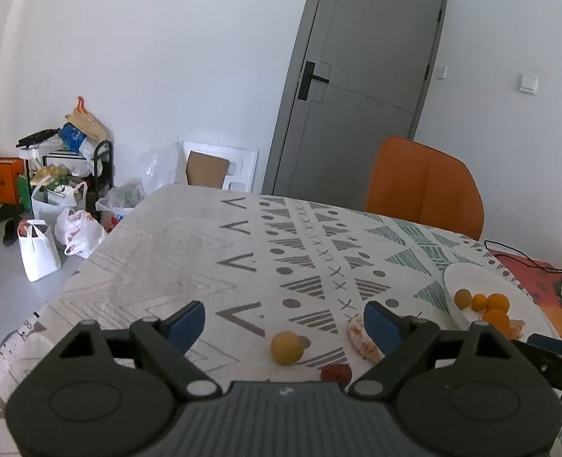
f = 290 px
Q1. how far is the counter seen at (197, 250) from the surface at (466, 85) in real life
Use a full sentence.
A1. The counter seen at (197, 250) lies at a distance from the surface at (466, 85) of about 5.3 ft.

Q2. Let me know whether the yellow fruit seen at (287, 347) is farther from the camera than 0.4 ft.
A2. yes

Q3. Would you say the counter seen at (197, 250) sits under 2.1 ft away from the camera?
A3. yes

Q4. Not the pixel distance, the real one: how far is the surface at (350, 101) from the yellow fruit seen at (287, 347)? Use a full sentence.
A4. distance from the surface at (350, 101) to the yellow fruit seen at (287, 347) is roughly 5.4 ft

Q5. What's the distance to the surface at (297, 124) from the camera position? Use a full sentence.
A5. The range from the camera to the surface at (297, 124) is 5.3 ft.

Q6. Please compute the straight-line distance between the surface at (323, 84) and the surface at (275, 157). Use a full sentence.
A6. As the crow flies, the surface at (323, 84) to the surface at (275, 157) is 1.8 ft.

